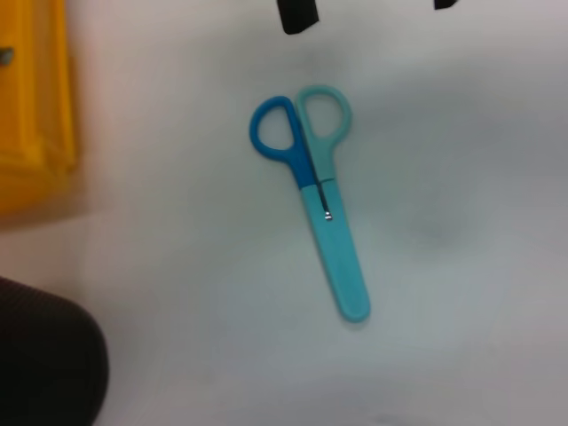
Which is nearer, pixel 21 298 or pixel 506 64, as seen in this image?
pixel 21 298

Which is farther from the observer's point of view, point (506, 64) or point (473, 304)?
point (506, 64)

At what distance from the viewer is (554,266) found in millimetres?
250

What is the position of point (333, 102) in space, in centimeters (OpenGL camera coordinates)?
(2.9, 6.0, -28.8)

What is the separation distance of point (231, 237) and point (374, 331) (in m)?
0.083

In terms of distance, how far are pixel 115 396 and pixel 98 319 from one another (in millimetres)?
38

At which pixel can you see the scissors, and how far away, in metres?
[318, 204], 0.266 metres

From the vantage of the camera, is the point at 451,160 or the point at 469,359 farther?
the point at 451,160

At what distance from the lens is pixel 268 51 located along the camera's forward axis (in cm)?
30.6

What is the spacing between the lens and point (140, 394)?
0.253 meters

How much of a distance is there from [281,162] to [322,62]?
0.209 ft

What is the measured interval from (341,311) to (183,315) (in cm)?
7.6

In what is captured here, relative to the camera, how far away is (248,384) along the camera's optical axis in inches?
9.80

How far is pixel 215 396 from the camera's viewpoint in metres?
0.249

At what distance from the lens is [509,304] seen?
24.7 cm

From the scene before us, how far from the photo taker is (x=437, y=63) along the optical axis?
29.1cm

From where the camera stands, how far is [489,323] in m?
0.245

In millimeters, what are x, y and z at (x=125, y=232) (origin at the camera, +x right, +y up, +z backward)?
(-79, -9, -281)
